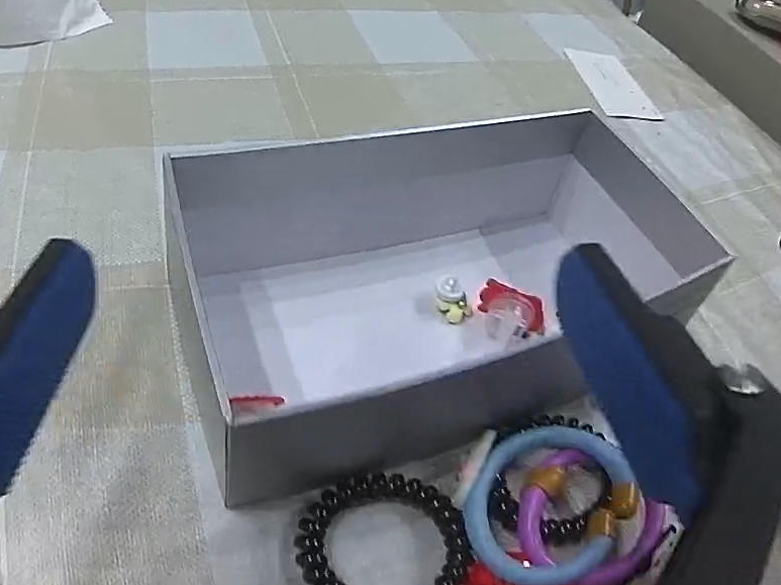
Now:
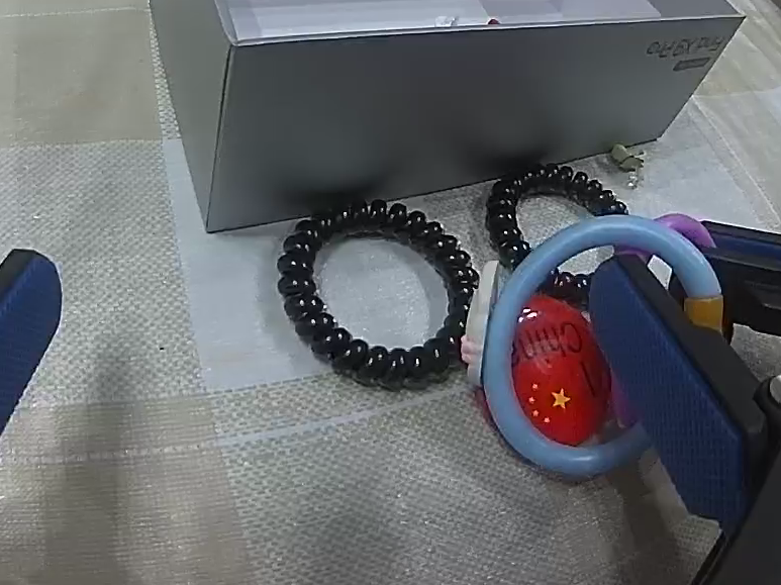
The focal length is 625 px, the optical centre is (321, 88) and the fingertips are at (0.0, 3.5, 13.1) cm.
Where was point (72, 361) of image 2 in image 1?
out of view
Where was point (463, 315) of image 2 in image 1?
[457, 563]
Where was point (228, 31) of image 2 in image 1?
[227, 404]
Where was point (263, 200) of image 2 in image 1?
[276, 484]
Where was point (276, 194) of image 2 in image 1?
[287, 479]
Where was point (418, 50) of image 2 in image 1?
[400, 391]
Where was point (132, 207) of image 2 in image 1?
[161, 488]
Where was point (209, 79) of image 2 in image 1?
[215, 412]
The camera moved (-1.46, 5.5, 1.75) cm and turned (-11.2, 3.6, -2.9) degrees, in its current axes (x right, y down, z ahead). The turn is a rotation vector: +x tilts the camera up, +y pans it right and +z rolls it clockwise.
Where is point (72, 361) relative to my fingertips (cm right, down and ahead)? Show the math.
In image 1: out of view, so can't triangulate
Estimated depth ≈ 12.2 cm
Right of the camera ≈ -5.6 cm
Down from the camera ≈ 6.1 cm
Offset = (right, down, depth) - fingertips = (-5.6, 6.1, 12.2) - (0.0, 3.5, 13.1) = (-5.6, 2.6, -0.9) cm
Between the fingers? no
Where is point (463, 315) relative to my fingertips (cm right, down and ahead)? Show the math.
In image 1: (457, 563)
Lens distortion: too large to triangulate
Estimated depth ≈ 14.5 cm
Right of the camera ≈ 3.5 cm
Down from the camera ≈ 5.6 cm
Offset = (right, down, depth) - fingertips = (3.5, 5.6, 14.5) - (0.0, 3.5, 13.1) = (3.5, 2.1, 1.4) cm
Between the fingers? no
